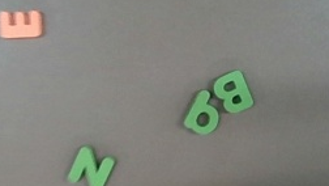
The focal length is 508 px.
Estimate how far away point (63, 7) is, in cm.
40.0
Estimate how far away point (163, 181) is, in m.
0.42
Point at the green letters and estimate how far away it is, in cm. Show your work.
Pixel: (93, 170)
Opposite edges: (73, 161), (108, 177)
Size in pixels = √((108 − 73)² + (177 − 161)²) = 38 px
Physical size ≈ 3.2 cm
Distance = focal length × physical size ÷ size in pixels = 508 × 3.2 ÷ 38 = 42.8 cm
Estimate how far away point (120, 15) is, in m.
0.40
